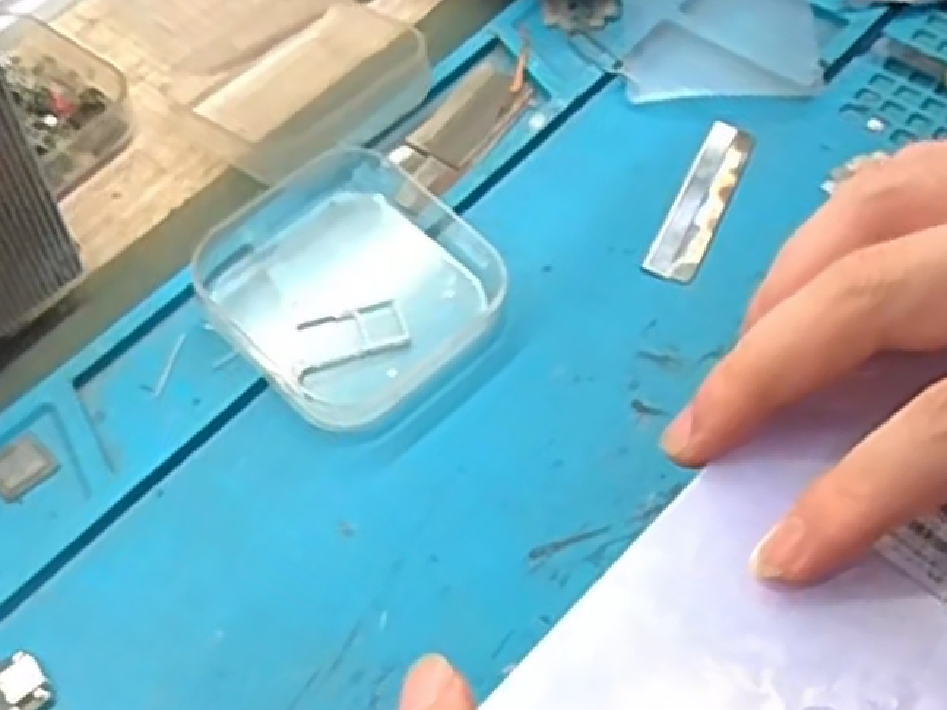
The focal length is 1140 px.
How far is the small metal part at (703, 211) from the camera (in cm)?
30.0
